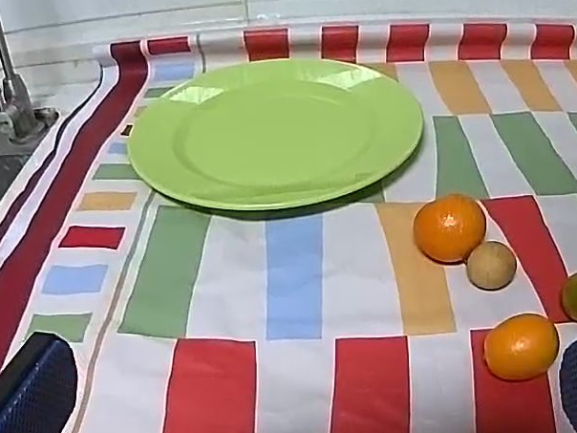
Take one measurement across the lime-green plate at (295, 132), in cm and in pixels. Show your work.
Physical size ≈ 21.9 cm
Edges: (128, 147), (423, 122)
Size in the image = sqrt((423 - 128)^2 + (147 - 122)^2) = 296 px
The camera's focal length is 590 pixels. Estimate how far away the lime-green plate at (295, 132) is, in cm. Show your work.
Distance from the camera = focal length * physical size / size in the image = 590 * 21.9 / 296 = 43.7 cm
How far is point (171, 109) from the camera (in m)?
0.474
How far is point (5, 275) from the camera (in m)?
0.332
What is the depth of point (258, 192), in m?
0.377
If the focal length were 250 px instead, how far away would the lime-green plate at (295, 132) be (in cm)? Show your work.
Distance from the camera = focal length * physical size / size in the image = 250 * 21.9 / 296 = 18.5 cm
